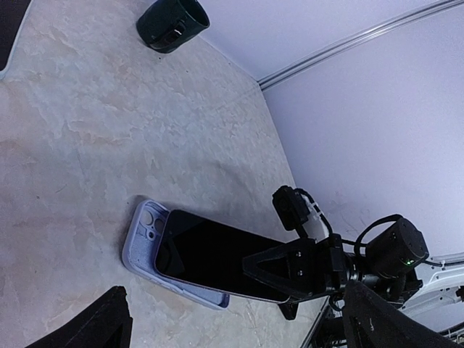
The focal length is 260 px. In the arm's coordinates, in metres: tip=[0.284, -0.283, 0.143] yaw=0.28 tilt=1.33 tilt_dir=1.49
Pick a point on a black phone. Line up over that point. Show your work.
Black phone: pixel (201, 251)
Where the gripper would land: (87, 308)
Offset right in the picture ≈ 0.083 m
Offset up in the picture ≈ 0.073 m
Picture right, in the arm's axes = (cos(yaw), sin(yaw)) = (cos(0.28), sin(0.28)) = (0.961, 0.276)
Picture up, in the arm's axes = (-sin(yaw), cos(yaw)) = (-0.276, 0.961)
Move = offset right · picture right + offset up · picture up = 0.083 · (0.961, 0.276) + 0.073 · (-0.276, 0.961) = (0.060, 0.093) m
Goal = tip + move = (0.284, -0.283) + (0.060, 0.093) = (0.344, -0.190) m
Length of the move = √(0.060² + 0.093²) = 0.111 m
Already lined up (within 0.02 m)? 0.111 ≥ 0.02, so no
